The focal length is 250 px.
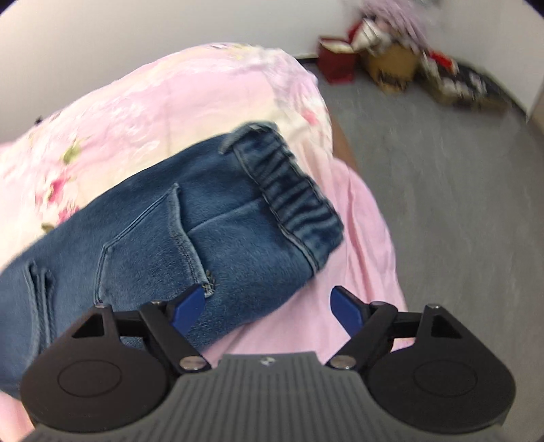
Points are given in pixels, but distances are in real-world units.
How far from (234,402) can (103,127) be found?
50.0 centimetres

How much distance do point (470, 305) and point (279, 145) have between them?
107.7 cm

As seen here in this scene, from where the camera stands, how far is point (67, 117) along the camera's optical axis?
1.449 feet

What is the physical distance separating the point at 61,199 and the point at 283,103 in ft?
1.256

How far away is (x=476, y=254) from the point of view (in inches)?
34.13

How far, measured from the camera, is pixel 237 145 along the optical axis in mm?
210

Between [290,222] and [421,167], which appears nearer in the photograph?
[290,222]

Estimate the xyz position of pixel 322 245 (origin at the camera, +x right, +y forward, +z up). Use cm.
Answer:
(4.0, 18.7, -1.3)

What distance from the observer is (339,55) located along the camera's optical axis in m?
1.309

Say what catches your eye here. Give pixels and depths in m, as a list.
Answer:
- waistband (289,190): 0.195 m

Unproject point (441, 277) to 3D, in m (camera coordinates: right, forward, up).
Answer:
(0.700, 0.848, -0.201)

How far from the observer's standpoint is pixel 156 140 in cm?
31.9

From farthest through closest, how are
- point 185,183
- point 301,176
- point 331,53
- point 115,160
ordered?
point 331,53 → point 115,160 → point 185,183 → point 301,176

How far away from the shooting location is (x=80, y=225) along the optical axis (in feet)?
0.888

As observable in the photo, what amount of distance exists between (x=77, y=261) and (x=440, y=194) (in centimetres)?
132.8

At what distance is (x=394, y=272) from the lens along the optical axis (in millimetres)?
263

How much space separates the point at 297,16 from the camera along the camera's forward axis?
1.171 metres

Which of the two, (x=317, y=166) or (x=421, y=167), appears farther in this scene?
(x=421, y=167)
